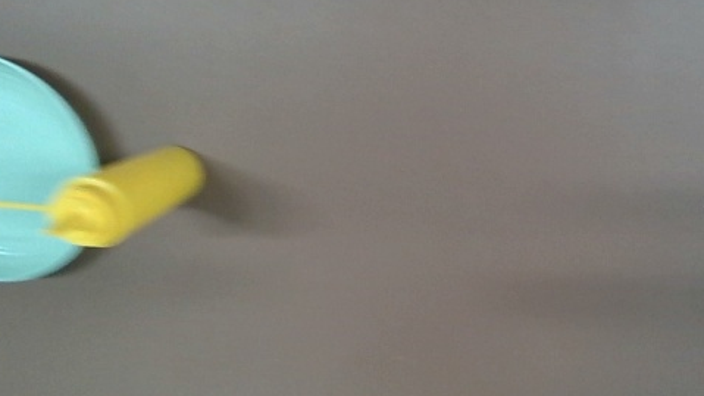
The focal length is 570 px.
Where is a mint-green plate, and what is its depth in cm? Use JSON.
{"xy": [21, 142], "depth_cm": 48.5}
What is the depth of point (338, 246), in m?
0.515
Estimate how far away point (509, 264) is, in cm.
52.0
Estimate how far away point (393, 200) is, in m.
0.503
